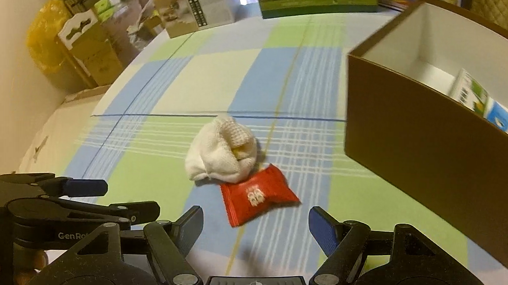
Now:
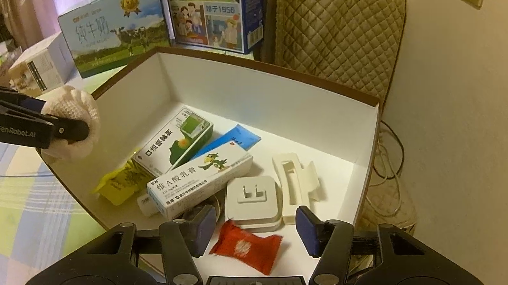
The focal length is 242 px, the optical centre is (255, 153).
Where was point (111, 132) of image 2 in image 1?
hidden
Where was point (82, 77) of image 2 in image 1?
[264, 17]
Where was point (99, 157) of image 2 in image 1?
hidden
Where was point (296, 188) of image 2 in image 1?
out of view
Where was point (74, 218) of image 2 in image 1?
[337, 182]
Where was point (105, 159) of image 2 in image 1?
hidden
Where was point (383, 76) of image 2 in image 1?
out of view
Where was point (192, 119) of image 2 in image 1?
[474, 84]
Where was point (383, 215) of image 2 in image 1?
out of view
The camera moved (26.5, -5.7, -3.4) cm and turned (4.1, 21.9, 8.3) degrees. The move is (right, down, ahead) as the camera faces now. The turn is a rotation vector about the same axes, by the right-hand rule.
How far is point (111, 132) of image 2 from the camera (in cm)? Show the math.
Same point in image 1: hidden, so can't triangulate
Depth ~ 32.1 cm
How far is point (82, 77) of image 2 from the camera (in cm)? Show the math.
Same point in image 1: (264, 17)
Lens distortion: too large to triangulate
Depth ~ 51.7 cm
